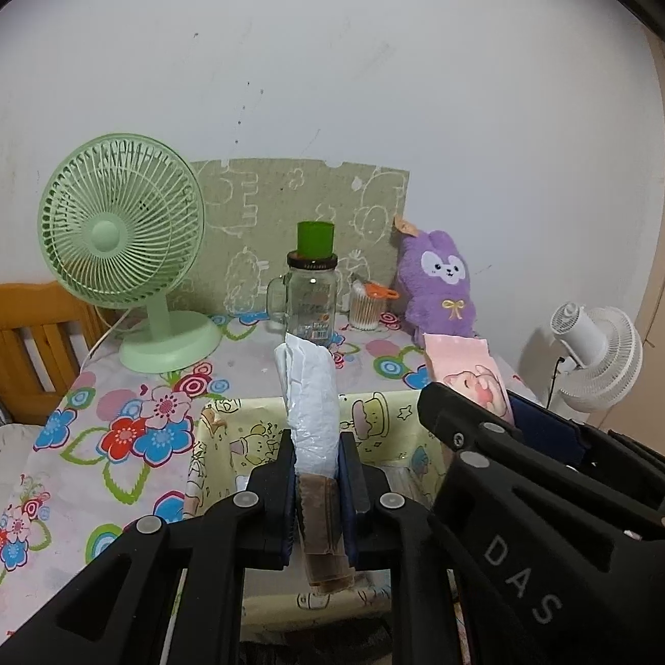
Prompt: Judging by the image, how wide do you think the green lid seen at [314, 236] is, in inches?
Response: 2

